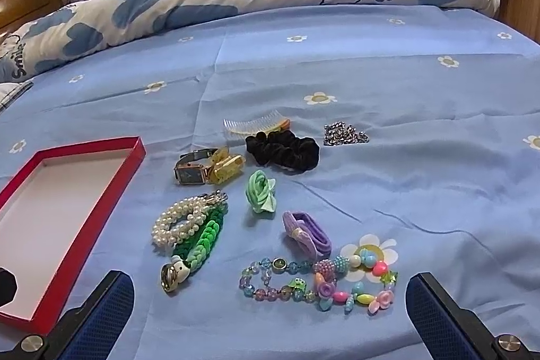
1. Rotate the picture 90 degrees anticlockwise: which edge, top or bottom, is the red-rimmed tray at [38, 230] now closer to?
bottom
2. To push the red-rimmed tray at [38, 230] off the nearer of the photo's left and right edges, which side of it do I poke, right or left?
right
